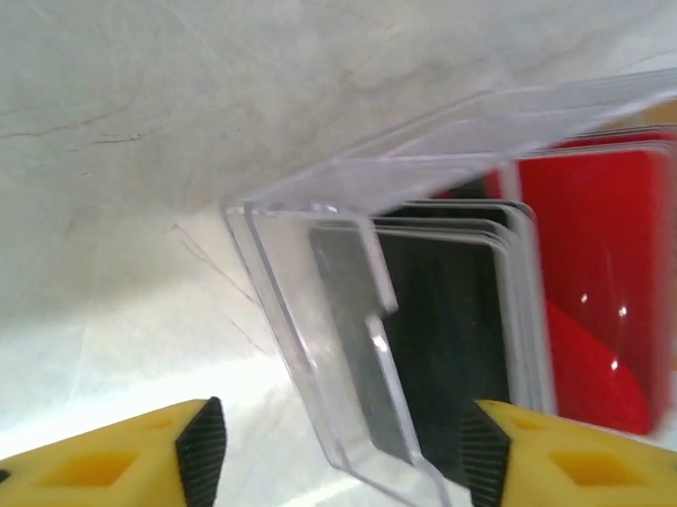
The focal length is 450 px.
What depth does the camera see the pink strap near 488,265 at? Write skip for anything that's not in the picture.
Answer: skip
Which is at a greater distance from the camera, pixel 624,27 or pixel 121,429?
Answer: Pixel 624,27.
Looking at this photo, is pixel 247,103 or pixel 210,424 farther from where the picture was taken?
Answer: Pixel 247,103.
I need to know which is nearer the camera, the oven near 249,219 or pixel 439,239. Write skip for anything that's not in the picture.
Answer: skip
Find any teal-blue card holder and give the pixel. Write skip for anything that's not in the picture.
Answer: skip
